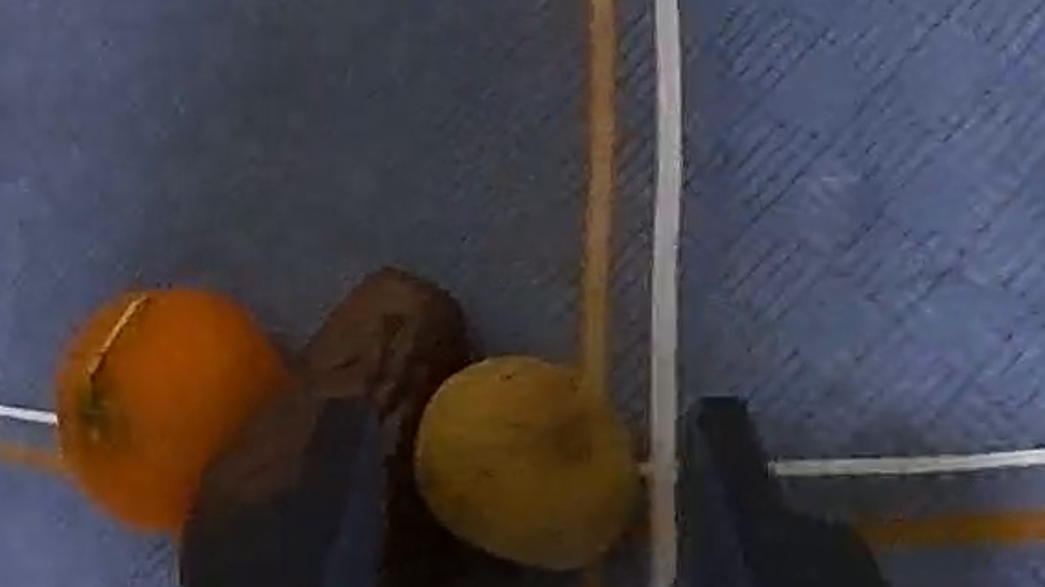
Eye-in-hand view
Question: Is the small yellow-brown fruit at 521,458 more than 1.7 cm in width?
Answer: yes

